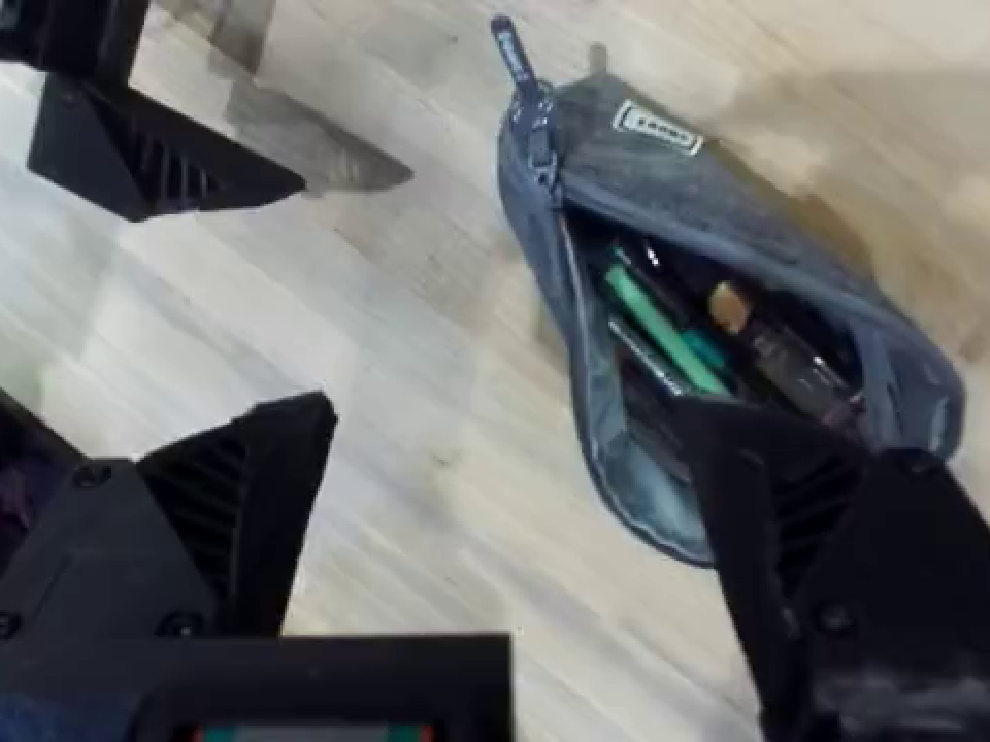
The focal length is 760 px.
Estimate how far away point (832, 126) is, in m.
0.332
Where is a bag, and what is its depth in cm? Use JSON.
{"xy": [621, 194], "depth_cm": 28.1}
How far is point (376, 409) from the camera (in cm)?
43.9
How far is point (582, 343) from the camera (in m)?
0.305
